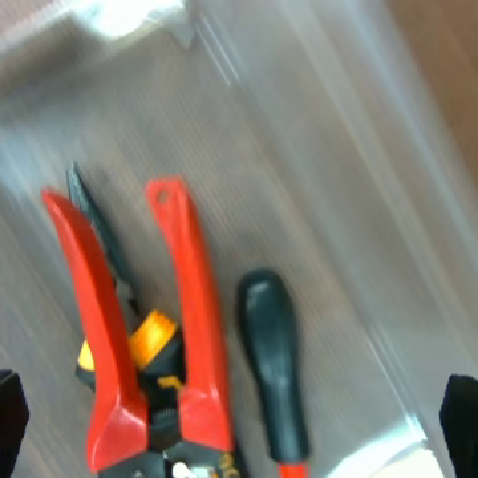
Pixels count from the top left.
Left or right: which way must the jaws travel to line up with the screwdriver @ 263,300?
Right.
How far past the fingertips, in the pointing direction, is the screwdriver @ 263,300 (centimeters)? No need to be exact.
About 7 cm.
